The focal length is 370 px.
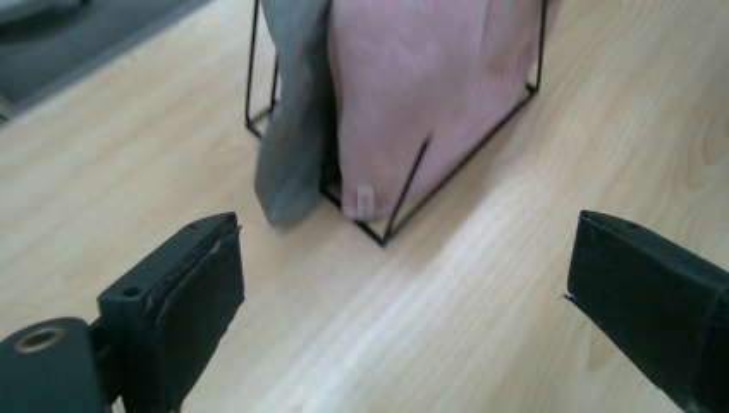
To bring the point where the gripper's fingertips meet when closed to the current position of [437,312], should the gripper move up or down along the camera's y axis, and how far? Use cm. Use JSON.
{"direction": "down", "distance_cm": 5.9}

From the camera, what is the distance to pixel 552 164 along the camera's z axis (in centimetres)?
27.9

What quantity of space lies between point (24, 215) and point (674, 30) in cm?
57.2

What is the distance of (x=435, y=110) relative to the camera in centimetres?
17.5

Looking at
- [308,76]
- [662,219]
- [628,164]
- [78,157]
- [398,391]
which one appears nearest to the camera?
[308,76]

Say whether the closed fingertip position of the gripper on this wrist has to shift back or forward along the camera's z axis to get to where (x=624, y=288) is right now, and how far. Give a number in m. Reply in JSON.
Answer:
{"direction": "back", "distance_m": 0.036}

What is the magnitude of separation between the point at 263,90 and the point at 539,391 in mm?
309

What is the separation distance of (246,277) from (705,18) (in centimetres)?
46.1

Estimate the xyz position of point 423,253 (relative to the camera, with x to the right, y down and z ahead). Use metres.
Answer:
(0.040, 0.032, 0.252)

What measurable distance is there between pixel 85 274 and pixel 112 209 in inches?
2.05

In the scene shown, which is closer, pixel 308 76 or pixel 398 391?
pixel 308 76

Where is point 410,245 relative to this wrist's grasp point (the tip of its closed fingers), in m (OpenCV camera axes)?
(0.021, 0.019, 0.142)

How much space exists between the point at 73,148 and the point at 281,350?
25.6 centimetres

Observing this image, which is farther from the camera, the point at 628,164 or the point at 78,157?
the point at 78,157

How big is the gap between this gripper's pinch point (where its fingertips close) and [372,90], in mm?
85

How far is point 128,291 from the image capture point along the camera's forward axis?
0.197ft

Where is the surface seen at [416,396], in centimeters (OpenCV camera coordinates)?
(3.0, 10.8, 21.2)

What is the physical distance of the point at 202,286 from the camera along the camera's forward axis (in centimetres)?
7.3

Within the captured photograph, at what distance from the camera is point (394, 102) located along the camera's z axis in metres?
0.170

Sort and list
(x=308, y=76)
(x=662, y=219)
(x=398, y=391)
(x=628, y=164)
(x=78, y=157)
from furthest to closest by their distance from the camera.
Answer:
(x=78, y=157) > (x=628, y=164) > (x=662, y=219) > (x=398, y=391) > (x=308, y=76)

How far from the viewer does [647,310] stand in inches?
2.84

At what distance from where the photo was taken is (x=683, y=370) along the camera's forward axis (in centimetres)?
6.5

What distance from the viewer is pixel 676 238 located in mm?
245

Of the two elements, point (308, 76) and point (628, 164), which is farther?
point (628, 164)

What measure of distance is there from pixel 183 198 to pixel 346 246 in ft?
0.439

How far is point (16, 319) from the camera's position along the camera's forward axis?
0.811 ft

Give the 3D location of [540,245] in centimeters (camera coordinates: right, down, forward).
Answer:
(11.8, 2.6, 24.9)
